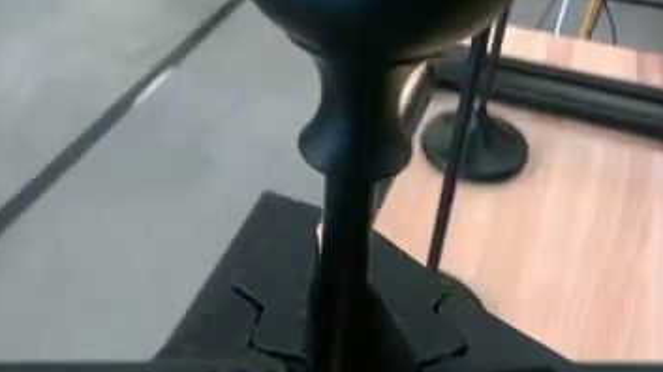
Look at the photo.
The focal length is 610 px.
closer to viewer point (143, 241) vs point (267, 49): point (143, 241)
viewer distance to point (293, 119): 7ft
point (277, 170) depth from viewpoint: 6ft
